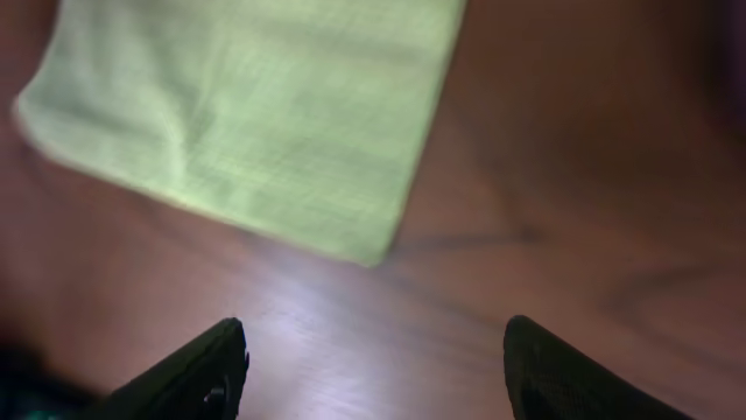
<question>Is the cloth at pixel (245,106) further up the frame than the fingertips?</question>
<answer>yes</answer>
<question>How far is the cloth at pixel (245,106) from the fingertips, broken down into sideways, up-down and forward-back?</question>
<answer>left 8.8 centimetres / up 2.6 centimetres / forward 19.5 centimetres</answer>
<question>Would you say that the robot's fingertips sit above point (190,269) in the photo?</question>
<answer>no</answer>
